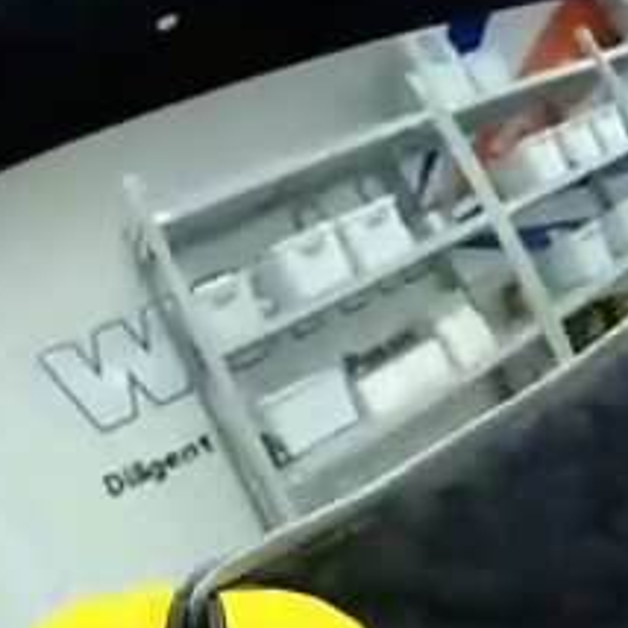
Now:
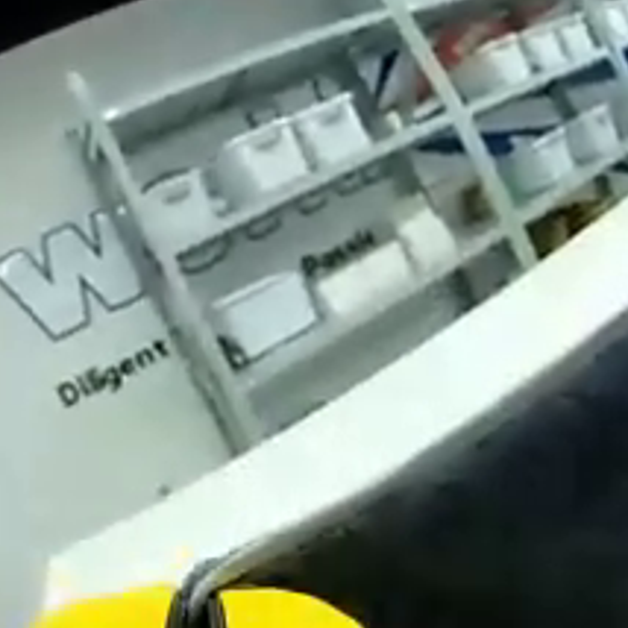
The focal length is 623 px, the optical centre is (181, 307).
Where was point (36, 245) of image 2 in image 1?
[86, 339]
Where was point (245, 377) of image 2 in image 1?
[287, 474]
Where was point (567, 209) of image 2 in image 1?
[603, 303]
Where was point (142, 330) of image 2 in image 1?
[188, 425]
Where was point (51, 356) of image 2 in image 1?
[98, 447]
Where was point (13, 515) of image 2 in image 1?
[54, 598]
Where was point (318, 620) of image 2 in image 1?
on the gripper
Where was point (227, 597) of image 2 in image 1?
on the gripper
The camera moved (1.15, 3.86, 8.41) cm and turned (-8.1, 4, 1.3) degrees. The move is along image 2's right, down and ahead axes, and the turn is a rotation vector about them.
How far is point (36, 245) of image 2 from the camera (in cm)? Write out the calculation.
Same point in image 1: (86, 339)
Lens distortion: small
Corrected for the turn = (86, 339) rotated by (8.1, -4, -1.3) degrees = (40, 253)
Shift in y = 253 − 245 = 8 px, too small to triangulate
Depth by eye ≈ 275.3 cm
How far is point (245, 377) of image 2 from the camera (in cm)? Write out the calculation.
Same point in image 1: (287, 474)
Lens distortion: too large to triangulate
Depth by eye ≈ 232.6 cm
